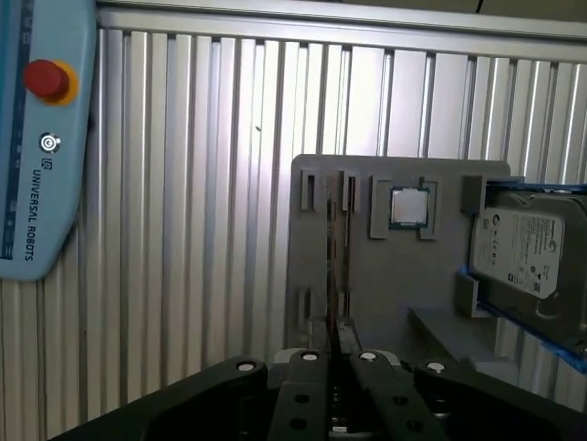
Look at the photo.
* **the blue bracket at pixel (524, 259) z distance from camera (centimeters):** 28.6
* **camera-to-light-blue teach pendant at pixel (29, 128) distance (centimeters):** 33.2
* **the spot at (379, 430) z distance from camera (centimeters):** 8.1
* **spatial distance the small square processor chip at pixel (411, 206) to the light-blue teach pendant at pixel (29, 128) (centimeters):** 33.4
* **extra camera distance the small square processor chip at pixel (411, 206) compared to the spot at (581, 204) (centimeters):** 11.9
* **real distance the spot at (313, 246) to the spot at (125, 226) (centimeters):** 17.9
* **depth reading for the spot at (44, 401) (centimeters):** 39.3
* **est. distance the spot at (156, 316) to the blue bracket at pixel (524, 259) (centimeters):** 32.4
